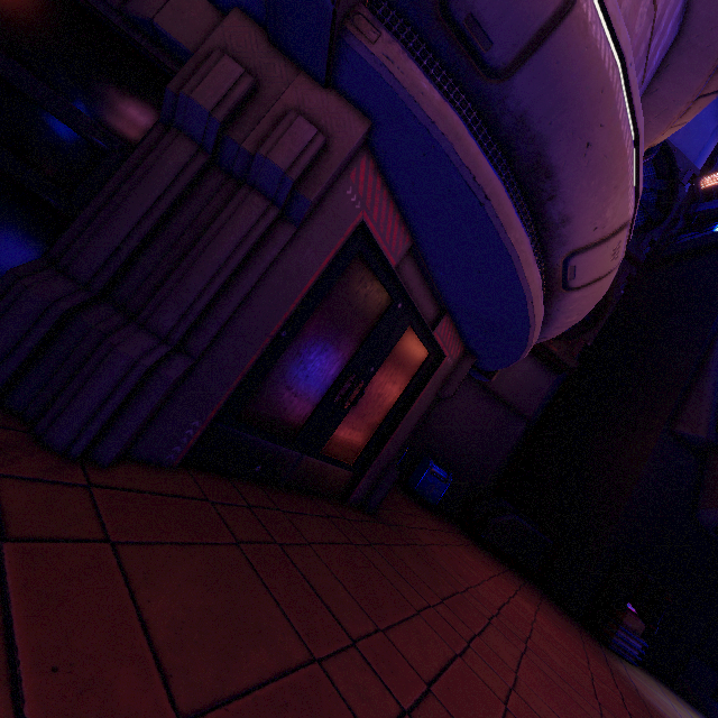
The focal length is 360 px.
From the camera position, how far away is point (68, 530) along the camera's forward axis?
1.68 metres

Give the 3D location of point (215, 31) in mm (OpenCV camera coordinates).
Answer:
(-950, -2172, 2385)

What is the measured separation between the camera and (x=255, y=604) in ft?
6.70

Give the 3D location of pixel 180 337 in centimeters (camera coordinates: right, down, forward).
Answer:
(-120, -15, 240)

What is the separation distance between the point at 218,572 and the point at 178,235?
2.19m

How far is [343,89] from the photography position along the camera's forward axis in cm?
246

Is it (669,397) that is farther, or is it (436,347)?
(669,397)

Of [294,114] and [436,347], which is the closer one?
[294,114]

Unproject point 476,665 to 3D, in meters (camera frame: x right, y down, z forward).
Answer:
(1.02, 2.68, 3.14)

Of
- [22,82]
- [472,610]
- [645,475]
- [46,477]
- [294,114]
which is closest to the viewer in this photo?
[46,477]

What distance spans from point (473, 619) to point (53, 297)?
507 cm

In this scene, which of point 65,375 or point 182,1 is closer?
point 65,375

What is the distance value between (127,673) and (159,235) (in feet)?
7.79

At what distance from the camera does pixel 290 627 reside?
6.73 feet

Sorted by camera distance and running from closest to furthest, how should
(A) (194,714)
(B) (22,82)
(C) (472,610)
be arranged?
(A) (194,714), (B) (22,82), (C) (472,610)

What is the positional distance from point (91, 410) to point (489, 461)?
1169cm

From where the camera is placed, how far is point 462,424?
38.0ft

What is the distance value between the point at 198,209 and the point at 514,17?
2310 millimetres

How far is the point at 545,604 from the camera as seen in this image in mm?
8336

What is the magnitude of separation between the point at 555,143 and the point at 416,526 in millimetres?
6400

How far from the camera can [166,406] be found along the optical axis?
2.57 metres

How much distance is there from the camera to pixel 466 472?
38.1ft

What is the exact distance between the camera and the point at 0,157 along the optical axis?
2537mm
